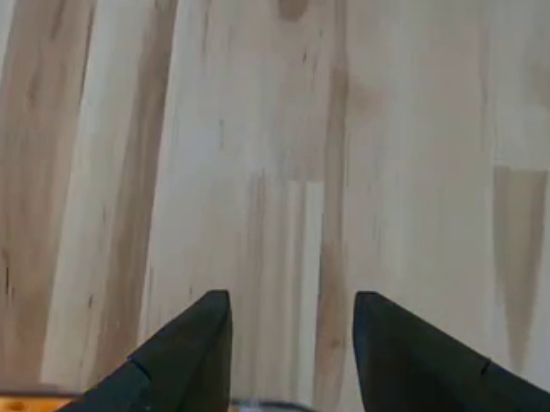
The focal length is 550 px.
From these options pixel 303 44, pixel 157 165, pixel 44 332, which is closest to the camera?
pixel 44 332

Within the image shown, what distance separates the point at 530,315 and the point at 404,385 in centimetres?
24.4

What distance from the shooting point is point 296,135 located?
298 mm

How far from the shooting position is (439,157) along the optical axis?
30.5 centimetres

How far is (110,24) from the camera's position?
0.30 metres

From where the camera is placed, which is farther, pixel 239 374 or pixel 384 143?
pixel 384 143

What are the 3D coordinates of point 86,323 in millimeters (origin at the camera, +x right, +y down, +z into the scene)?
(-93, 58, 262)

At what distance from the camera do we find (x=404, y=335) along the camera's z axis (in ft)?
0.27

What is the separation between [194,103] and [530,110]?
0.627ft

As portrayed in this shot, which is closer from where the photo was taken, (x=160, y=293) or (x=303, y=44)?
(x=160, y=293)

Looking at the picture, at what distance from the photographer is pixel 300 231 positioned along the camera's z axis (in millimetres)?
286

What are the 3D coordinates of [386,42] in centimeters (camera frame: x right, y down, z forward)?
(6.3, -9.3, 31.8)

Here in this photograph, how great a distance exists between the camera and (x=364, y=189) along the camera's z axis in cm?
29.6

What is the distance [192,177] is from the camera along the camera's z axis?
0.28 meters

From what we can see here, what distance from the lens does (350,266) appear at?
0.935 feet

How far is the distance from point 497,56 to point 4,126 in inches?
10.93

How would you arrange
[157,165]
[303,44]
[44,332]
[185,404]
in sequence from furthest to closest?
1. [303,44]
2. [157,165]
3. [44,332]
4. [185,404]

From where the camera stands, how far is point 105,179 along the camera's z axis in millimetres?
279

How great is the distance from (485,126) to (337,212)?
3.95 inches

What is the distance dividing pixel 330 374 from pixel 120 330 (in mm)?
107

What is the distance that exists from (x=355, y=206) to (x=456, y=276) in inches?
2.55

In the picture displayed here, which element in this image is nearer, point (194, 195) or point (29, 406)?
point (29, 406)

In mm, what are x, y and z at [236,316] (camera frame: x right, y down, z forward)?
(-20, 56, 272)
